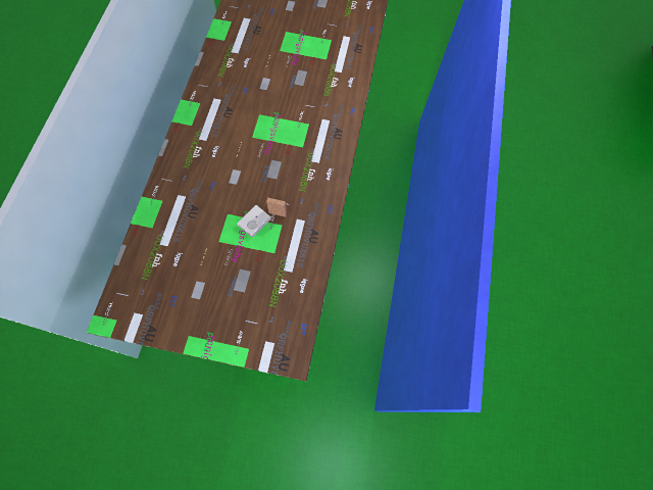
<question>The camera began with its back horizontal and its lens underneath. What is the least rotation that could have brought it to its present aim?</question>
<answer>21 degrees.</answer>
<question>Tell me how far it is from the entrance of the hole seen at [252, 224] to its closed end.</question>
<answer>0.011 meters.</answer>
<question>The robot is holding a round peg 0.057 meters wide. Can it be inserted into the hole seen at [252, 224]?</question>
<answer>No.</answer>
